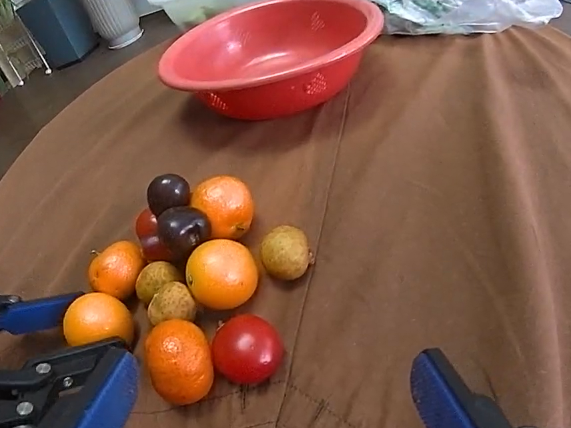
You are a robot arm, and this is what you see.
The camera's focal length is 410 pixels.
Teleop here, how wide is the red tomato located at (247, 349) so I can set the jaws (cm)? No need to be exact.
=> 3 centimetres
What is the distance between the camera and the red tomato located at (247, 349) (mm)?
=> 172 millimetres
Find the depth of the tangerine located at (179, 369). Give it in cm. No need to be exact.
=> 16 centimetres
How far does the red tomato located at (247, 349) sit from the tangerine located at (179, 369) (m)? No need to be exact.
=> 0.03 metres
